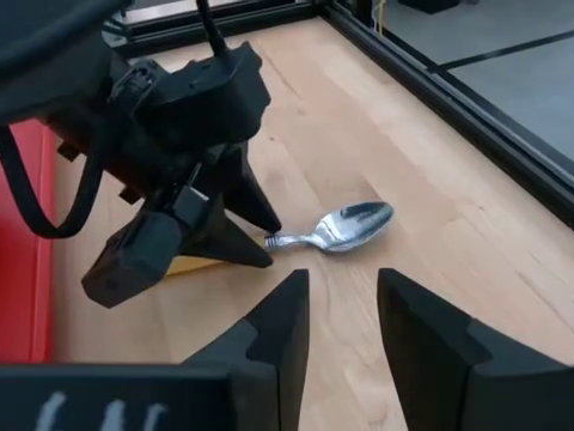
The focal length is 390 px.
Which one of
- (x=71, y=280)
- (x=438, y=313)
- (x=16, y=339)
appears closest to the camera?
(x=438, y=313)

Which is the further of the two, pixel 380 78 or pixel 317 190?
pixel 380 78

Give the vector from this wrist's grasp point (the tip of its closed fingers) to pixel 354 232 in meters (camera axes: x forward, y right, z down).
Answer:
(0.162, 0.032, -0.007)

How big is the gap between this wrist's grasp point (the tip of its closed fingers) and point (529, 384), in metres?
0.067

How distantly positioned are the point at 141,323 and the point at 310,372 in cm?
11.6

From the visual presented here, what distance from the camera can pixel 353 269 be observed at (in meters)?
0.268

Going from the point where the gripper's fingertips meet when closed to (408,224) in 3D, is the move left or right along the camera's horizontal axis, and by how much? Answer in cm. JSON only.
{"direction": "right", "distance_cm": 7.7}

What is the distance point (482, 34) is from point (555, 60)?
1.489 ft

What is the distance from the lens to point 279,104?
41.6 cm

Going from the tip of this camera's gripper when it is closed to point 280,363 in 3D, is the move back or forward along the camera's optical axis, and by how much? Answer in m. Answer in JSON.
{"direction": "back", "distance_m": 0.050}

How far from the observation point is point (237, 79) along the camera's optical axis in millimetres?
187

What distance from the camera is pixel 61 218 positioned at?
328mm

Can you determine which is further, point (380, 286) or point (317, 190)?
point (317, 190)

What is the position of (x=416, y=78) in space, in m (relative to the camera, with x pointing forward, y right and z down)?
(0.402, 0.137, -0.145)

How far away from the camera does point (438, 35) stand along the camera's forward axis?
227.4cm

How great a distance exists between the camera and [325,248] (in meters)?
0.278

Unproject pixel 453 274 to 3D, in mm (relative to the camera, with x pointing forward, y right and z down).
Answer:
(256, 113, 40)

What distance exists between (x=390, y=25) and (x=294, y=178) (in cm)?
247.4

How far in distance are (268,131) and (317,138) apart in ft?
0.167

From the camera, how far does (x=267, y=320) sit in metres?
0.072

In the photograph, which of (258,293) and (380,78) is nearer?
(258,293)

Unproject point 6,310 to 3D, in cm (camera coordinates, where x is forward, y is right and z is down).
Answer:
(26.9, -19.1, 6.5)

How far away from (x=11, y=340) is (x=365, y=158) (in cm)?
29.5

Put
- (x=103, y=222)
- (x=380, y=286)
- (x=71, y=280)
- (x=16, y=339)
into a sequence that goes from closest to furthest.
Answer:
(x=380, y=286)
(x=16, y=339)
(x=71, y=280)
(x=103, y=222)

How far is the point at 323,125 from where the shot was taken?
38.4 centimetres

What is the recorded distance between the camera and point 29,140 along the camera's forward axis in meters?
0.407

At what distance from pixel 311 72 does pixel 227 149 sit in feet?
0.812
